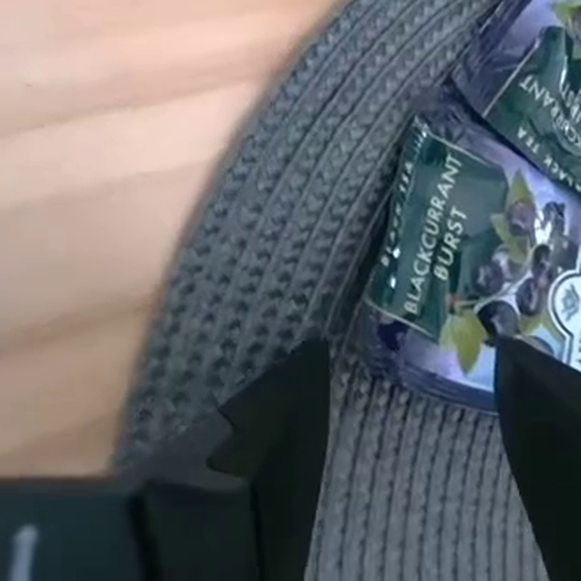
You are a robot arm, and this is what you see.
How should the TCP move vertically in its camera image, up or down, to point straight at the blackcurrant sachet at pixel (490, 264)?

Up

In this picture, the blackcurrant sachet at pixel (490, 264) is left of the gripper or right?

Right

